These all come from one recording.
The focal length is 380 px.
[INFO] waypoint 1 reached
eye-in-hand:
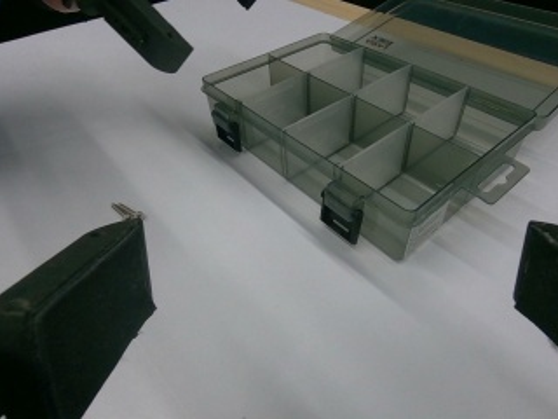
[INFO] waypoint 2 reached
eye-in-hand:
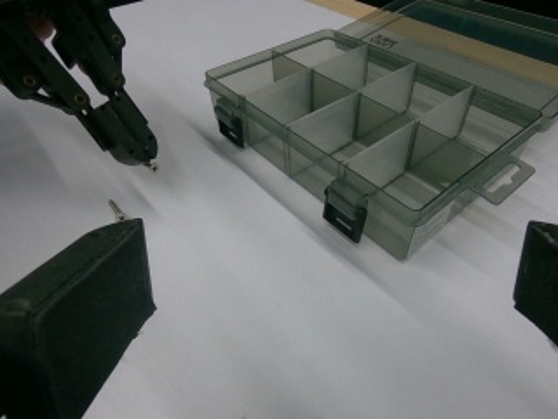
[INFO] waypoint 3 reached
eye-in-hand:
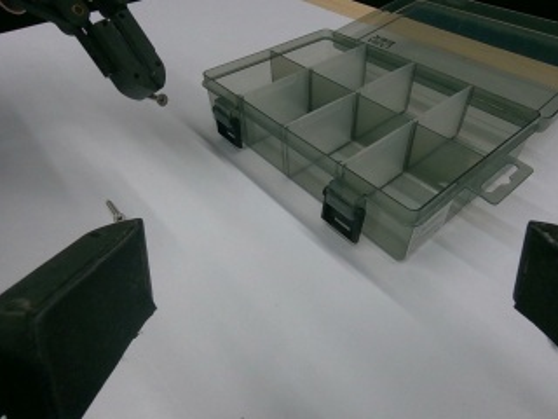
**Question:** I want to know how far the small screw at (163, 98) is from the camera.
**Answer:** Approximately 21.5 centimeters.

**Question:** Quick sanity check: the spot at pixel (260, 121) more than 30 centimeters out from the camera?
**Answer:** No.

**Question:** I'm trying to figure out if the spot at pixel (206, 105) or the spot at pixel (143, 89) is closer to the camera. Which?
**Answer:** The spot at pixel (143, 89).

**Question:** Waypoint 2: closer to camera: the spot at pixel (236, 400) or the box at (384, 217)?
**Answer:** The spot at pixel (236, 400).

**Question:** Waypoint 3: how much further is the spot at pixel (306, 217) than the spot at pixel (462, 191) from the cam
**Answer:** Approximately 3.8 centimeters.

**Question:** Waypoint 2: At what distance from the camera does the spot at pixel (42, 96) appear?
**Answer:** Approximately 20.3 centimeters.

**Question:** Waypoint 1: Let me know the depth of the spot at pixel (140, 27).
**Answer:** Approximately 17.5 centimeters.

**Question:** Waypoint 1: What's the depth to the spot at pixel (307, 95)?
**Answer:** Approximately 29.4 centimeters.

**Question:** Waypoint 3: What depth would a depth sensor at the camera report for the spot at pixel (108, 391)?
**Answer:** Approximately 16.7 centimeters.

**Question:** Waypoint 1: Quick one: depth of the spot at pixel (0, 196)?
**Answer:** Approximately 27.1 centimeters.

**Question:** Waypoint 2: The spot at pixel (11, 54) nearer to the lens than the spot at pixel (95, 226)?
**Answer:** Yes.

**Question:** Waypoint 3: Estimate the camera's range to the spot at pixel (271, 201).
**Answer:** Approximately 24.4 centimeters.

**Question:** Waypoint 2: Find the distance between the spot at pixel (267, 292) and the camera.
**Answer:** Approximately 19.7 centimeters.

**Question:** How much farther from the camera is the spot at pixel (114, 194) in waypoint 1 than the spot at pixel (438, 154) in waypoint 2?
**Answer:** 4.0 centimeters.

